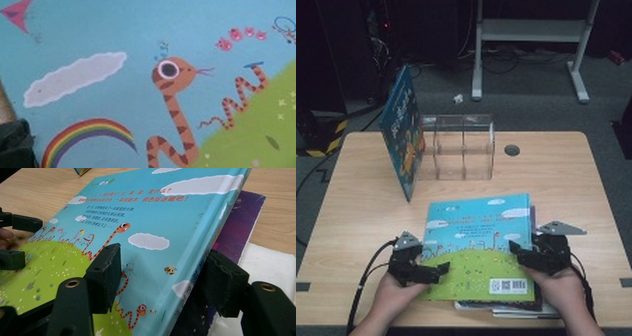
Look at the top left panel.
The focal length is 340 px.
What's the distance from my viewpoint to the cover at (224,84)?
A: 149 millimeters B: 95 millimeters

B: 95 millimeters

what depth is the spot at (6,60) at
A: 97 millimeters B: 199 millimeters C: 139 millimeters D: 284 millimeters

A: 97 millimeters

What's the z-distance of the spot at (114,34) from the camera?
A: 217 millimeters B: 102 millimeters

B: 102 millimeters

i need the depth for the spot at (104,24)
A: 156 millimeters B: 104 millimeters C: 351 millimeters D: 234 millimeters

B: 104 millimeters

Find the distance between the spot at (97,11) and the camera.
A: 173 millimeters B: 106 millimeters C: 284 millimeters

B: 106 millimeters

I'd like the distance from the camera to the spot at (84,85).
A: 193 millimeters B: 46 millimeters C: 94 millimeters D: 22 millimeters

C: 94 millimeters

Looking at this photo, what's the depth of the spot at (17,44)?
A: 100 millimeters B: 68 millimeters

A: 100 millimeters

Please report the distance between the lens and the spot at (135,154).
A: 45 millimeters B: 24 millimeters C: 85 millimeters

C: 85 millimeters

